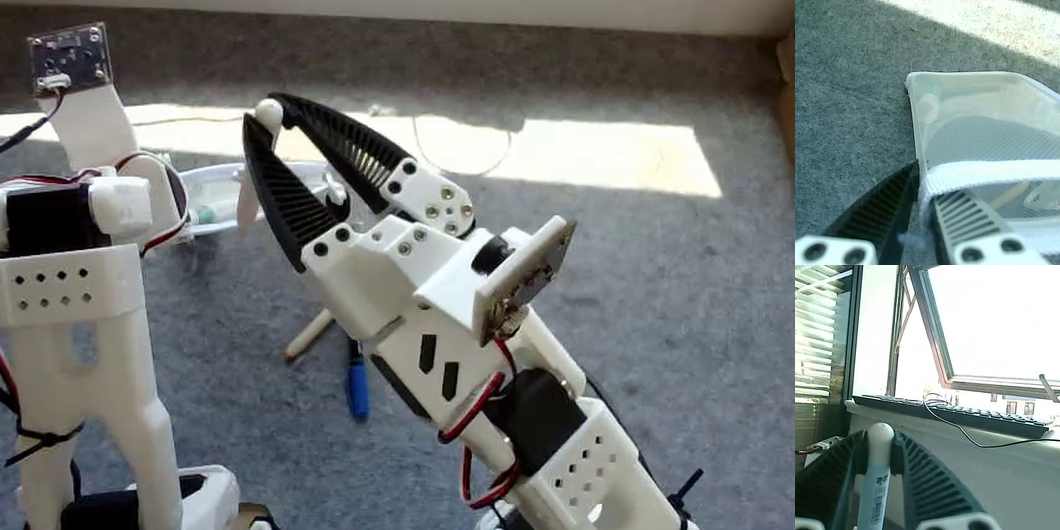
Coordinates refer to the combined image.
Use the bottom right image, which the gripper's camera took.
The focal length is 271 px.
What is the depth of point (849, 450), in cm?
11.2
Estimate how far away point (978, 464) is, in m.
0.502
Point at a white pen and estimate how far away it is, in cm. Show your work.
Pixel: (876, 481)
Opposite edges: (864, 475), (889, 478)
Size in the image = sqrt((889 - 864)**2 + (478 - 475)**2) = 25 px
True size ~ 1.2 cm
Depth = focal length * true size / size in the image = 271 * 1.2 / 25 = 13.0 cm
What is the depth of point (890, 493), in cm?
66.8
